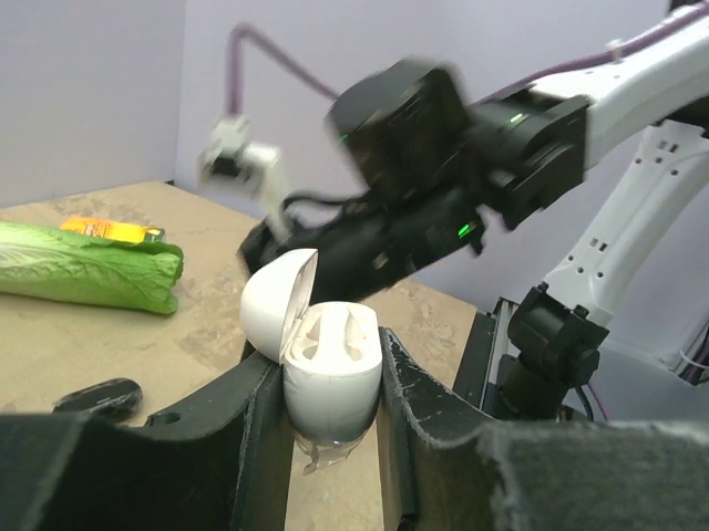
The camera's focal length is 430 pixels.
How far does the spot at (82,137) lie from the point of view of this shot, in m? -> approximately 0.718 m
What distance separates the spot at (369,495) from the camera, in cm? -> approximately 36.5 cm
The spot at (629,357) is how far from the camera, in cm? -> approximately 68.5 cm
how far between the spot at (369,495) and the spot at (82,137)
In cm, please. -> approximately 72.3 cm
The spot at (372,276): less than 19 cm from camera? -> no
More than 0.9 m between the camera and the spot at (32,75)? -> no
